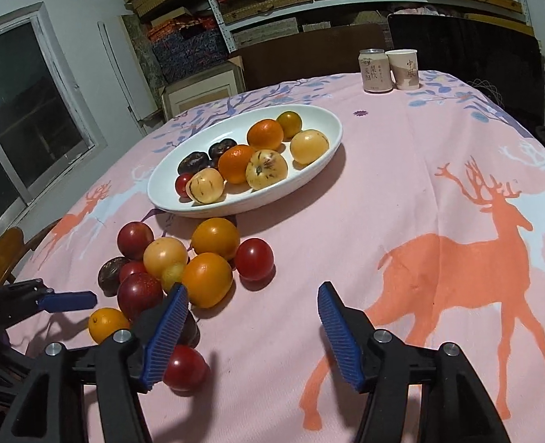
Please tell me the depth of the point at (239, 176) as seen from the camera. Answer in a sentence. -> The point at (239, 176) lies at roughly 25.8 centimeters from the camera.
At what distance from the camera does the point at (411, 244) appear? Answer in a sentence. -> The z-distance from the camera to the point at (411, 244) is 16.1 centimeters.
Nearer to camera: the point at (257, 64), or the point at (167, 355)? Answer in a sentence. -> Of the point at (167, 355) and the point at (257, 64), the one nearer the lens is the point at (167, 355).
